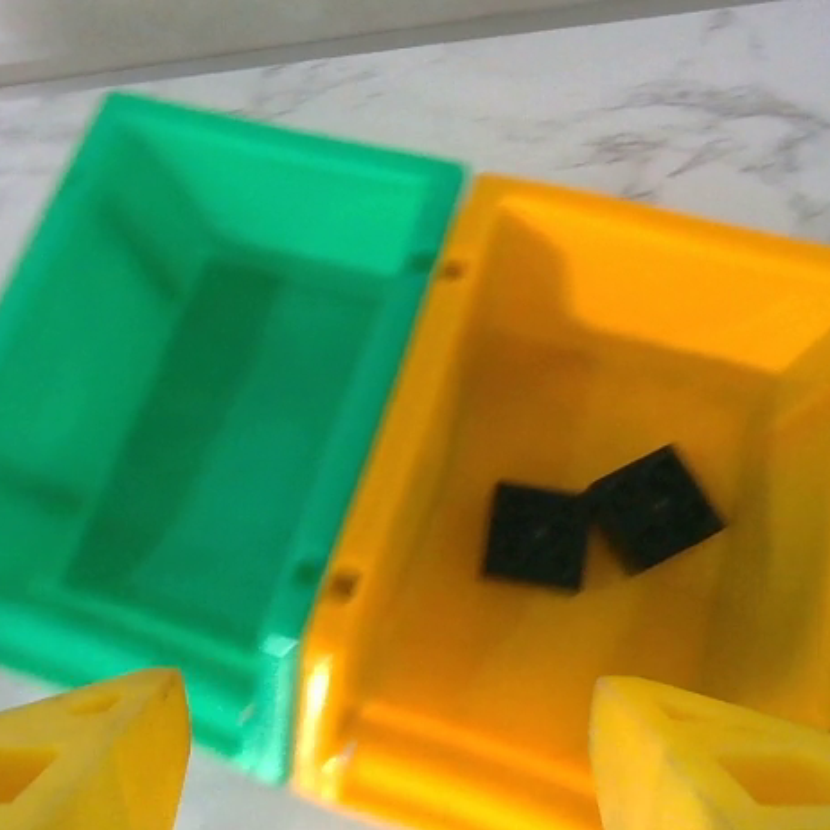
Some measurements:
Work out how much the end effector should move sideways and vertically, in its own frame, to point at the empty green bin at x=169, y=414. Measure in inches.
3.3 inches to the left / 1.3 inches down.
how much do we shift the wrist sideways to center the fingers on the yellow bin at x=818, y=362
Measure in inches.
4.9 inches to the right.
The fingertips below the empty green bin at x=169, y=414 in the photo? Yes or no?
Yes.
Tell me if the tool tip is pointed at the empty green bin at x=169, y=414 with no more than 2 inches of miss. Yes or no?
No.
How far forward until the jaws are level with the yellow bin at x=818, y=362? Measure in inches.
5.0 inches.
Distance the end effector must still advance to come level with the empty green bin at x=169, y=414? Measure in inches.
7.0 inches.
